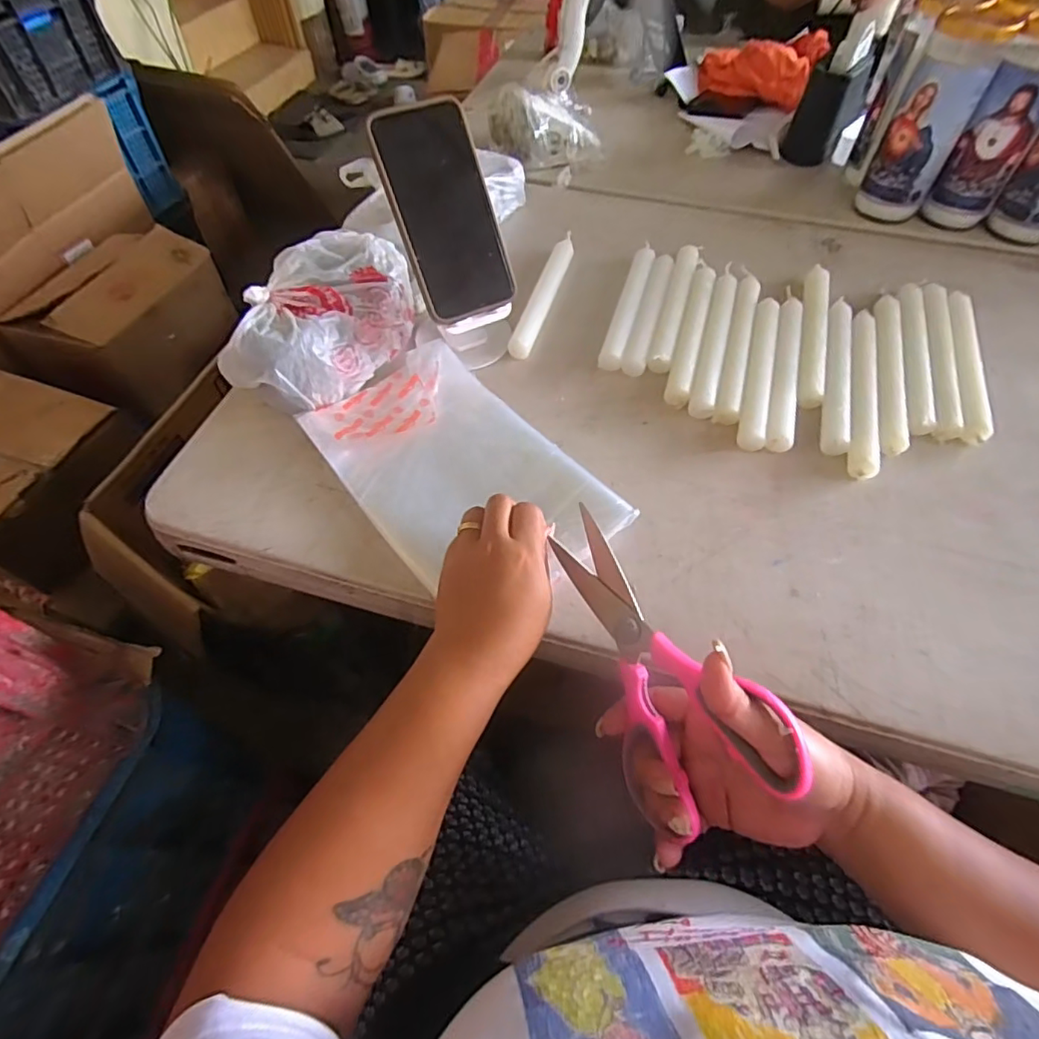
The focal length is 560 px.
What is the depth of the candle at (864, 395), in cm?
49.1
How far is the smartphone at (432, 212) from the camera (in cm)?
45.9
